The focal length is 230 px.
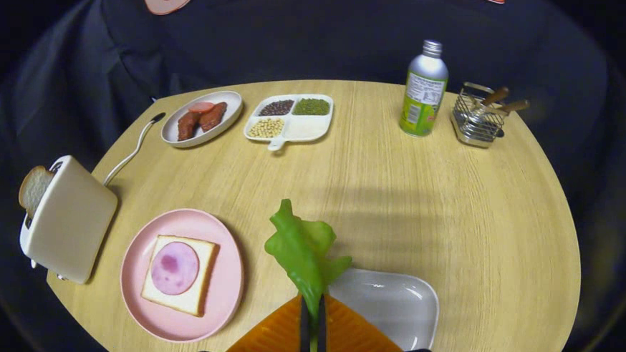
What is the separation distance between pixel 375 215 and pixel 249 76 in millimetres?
697

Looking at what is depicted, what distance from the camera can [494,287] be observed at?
0.636 ft

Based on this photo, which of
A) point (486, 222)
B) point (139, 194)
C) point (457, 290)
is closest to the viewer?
point (457, 290)

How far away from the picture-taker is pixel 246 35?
0.576 metres

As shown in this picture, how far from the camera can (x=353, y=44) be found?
52.8 centimetres

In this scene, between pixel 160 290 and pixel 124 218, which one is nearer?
pixel 160 290

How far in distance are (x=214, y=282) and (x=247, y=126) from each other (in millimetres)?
330

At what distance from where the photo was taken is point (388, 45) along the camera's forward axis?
1.626ft

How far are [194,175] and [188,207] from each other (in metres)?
0.079

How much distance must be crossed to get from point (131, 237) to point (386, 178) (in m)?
0.442

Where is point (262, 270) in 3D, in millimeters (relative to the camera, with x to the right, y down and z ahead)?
(-62, 130, 259)

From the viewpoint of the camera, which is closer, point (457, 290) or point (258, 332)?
point (258, 332)

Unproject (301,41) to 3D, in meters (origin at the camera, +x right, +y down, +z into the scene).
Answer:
(-0.033, -0.441, 0.559)

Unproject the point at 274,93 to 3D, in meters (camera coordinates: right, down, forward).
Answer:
(-0.096, -0.244, 0.560)

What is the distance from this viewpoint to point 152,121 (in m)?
0.578

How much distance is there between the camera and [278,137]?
398mm

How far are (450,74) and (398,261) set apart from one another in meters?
0.576

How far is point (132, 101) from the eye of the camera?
0.794 meters

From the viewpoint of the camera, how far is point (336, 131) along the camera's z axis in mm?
417

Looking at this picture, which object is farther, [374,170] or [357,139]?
[357,139]

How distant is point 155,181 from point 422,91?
1.695ft

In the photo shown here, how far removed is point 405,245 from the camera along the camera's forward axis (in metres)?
0.259

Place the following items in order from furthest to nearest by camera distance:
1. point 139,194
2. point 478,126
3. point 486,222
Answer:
point 139,194 > point 478,126 > point 486,222
